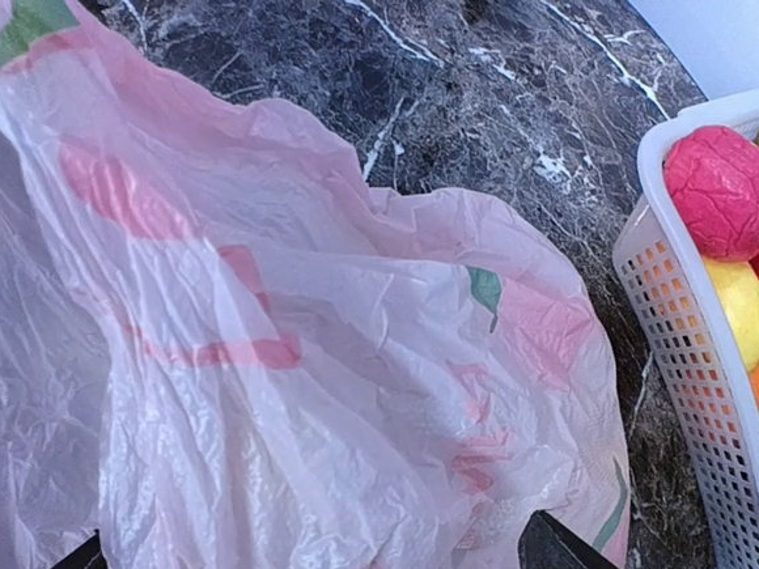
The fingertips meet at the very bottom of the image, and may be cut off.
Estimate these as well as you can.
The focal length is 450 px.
> State the lateral offset of the white basket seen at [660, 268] with respect to the gripper tips. Use centimeters. No need to be exact. Spell it out.
Right by seventeen centimetres.
> gripper pushed 7 centimetres where it points... still short of the white basket? Write 1 for yes and 0 for no.
1
